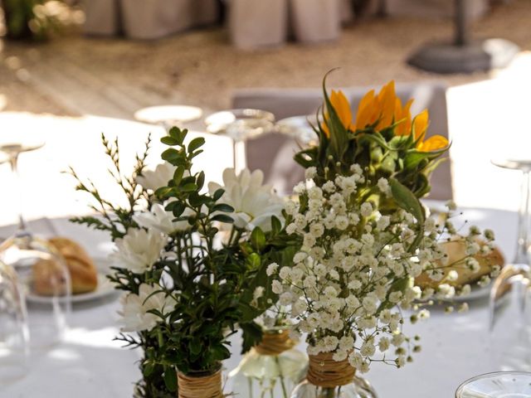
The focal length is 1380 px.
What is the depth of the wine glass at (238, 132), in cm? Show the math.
Edges: (274, 116), (232, 163)
True size ≈ 6.4 cm
Apparent size = √((274 - 232)² + (163 - 116)²) = 63 px
Depth = focal length · true size / apparent size = 1380 · 6.4 / 63 = 140.2 cm
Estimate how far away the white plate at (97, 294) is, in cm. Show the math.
Edges: (31, 303), (111, 282)
True size ≈ 7.9 cm
Apparent size = √((111 - 31)² + (303 - 282)²) = 83 px
Depth = focal length · true size / apparent size = 1380 · 7.9 / 83 = 131.3 cm
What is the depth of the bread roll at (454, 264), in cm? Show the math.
Edges: (420, 274), (501, 268)
True size ≈ 7.6 cm
Apparent size = √((501 - 420)² + (274 - 268)²) = 81 px
Depth = focal length · true size / apparent size = 1380 · 7.6 / 81 = 129.5 cm
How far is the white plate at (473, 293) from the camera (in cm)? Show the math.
Edges: (452, 300), (490, 289)
True size ≈ 3.7 cm
Apparent size = √((490 - 452)² + (300 - 289)²) = 40 px
Depth = focal length · true size / apparent size = 1380 · 3.7 / 40 = 127.7 cm
